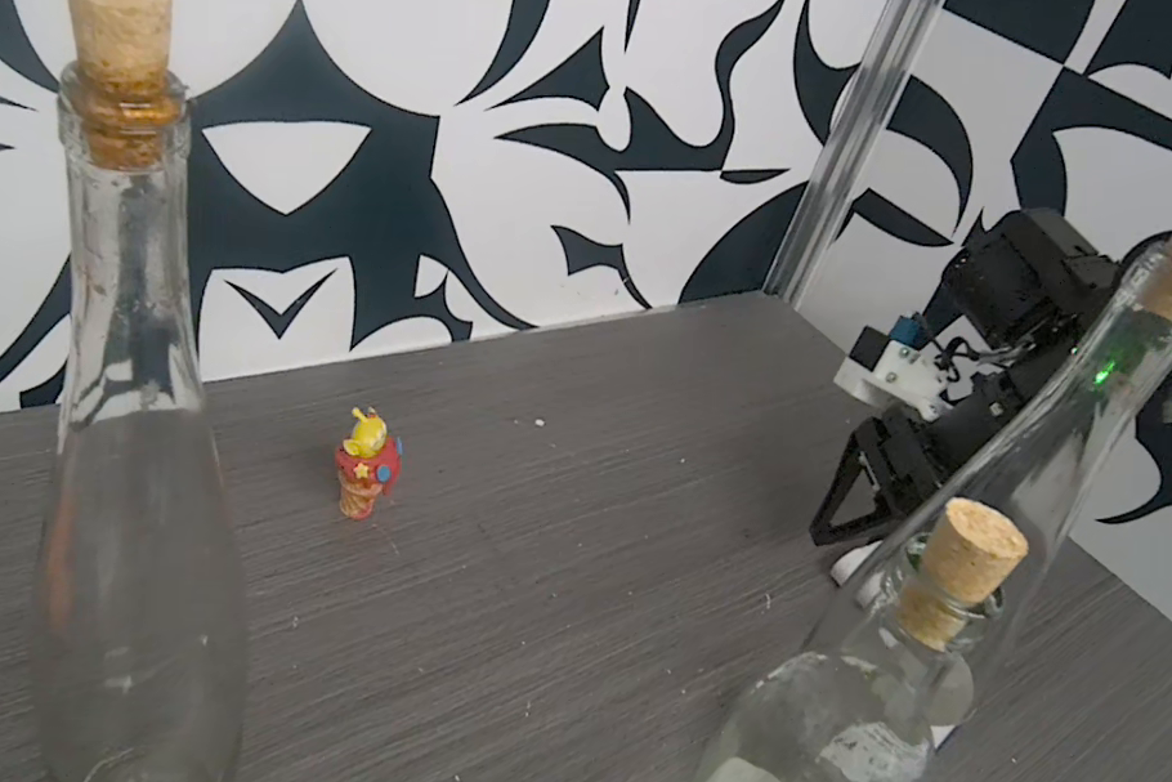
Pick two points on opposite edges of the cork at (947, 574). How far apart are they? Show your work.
True size ≈ 3.9 cm
Edge pixels: (903, 626), (1000, 514)
Size in the image = √((1000 − 903)² + (626 − 514)²) = 148 px
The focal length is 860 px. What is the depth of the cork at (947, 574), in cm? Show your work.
Distance from the camera = focal length × true size ÷ size in the image = 860 × 3.9 ÷ 148 = 22.7 cm
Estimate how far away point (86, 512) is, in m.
0.256
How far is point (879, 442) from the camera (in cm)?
53.3
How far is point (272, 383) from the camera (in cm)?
65.0
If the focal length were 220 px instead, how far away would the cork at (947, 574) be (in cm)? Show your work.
Distance from the camera = focal length × true size ÷ size in the image = 220 × 3.9 ÷ 148 = 5.8 cm
